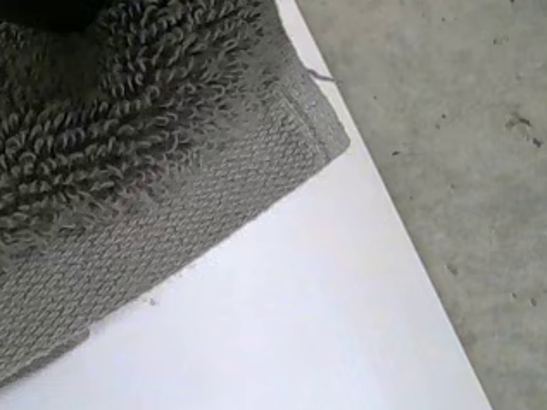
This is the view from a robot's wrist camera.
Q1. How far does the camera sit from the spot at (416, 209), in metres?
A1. Estimated at 0.549 m.

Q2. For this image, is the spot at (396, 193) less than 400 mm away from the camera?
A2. no

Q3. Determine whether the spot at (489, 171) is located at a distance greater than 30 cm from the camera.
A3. yes

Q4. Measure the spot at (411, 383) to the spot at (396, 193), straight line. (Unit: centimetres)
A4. Just about 15.4 cm.

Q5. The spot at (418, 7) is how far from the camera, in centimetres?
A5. Maybe 51.6 cm.

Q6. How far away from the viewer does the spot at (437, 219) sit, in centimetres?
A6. Its depth is about 54.5 cm.

